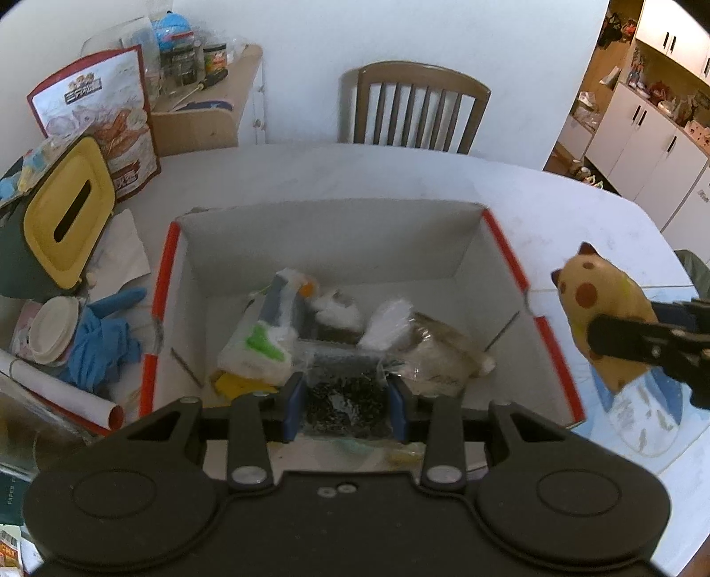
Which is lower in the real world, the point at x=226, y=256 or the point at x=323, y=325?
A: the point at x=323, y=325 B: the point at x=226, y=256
A
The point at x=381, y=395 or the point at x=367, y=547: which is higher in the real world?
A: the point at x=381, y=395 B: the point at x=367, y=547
B
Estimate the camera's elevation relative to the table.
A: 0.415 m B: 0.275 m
B
